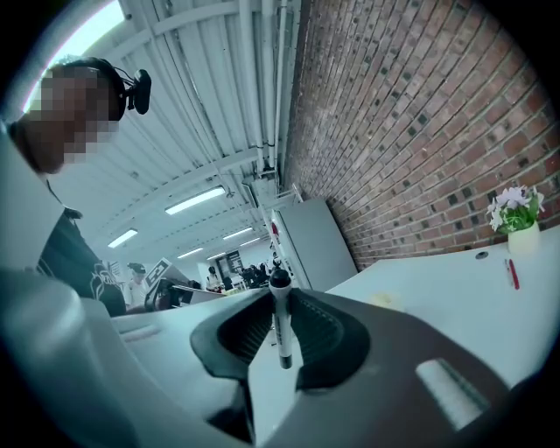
- the spot at column 378, row 200 z distance from camera: 0.72 m
- camera depth of the spot at column 360, row 163: 0.75 m
- range the spot at column 258, row 178 to the spot at column 305, row 223: 1.63 m
